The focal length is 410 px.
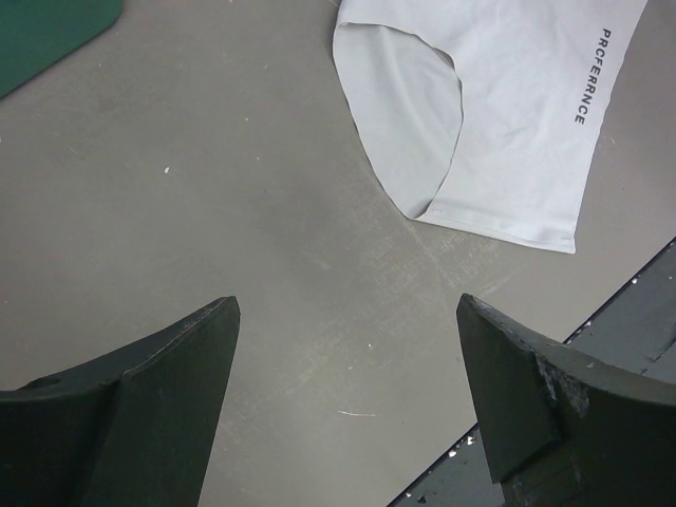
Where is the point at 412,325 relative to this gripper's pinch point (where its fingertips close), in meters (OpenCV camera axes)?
(0.050, 0.033, 0.154)

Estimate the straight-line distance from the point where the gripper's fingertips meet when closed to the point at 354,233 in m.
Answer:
0.149

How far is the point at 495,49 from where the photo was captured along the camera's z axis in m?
0.309

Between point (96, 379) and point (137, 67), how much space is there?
25.9cm

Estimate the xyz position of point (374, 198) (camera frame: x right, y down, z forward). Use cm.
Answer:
(2.2, -4.0, 29.7)

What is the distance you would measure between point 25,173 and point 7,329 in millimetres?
99

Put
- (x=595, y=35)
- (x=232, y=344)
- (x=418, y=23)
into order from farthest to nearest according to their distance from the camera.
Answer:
(x=595, y=35)
(x=418, y=23)
(x=232, y=344)

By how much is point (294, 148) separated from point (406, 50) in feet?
0.359

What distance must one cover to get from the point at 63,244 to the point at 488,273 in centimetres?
29.5

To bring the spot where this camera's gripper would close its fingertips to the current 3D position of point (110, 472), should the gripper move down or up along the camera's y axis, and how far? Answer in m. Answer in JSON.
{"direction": "down", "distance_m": 0.019}

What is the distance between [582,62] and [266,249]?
28.6 cm

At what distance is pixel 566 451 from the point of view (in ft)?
0.244

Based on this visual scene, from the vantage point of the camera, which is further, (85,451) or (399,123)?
(399,123)

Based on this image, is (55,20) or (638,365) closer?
(55,20)

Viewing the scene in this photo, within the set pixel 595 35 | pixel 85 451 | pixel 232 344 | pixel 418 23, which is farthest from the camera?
pixel 595 35

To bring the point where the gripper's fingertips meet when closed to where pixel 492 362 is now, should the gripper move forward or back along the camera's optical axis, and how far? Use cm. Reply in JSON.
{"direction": "back", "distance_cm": 3.6}

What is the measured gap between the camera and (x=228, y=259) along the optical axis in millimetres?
281

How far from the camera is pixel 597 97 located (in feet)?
1.066

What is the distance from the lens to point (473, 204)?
309 mm

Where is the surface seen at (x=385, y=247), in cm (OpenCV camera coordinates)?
(3.0, -0.5, 29.9)

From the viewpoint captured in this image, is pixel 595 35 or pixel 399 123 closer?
pixel 399 123

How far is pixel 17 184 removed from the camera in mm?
258

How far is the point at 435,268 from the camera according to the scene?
0.305 meters

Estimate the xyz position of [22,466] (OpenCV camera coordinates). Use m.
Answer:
(-0.044, 0.029, 0.057)

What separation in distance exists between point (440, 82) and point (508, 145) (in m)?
0.070

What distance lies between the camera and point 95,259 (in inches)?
10.50

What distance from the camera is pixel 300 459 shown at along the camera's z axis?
29.2 cm
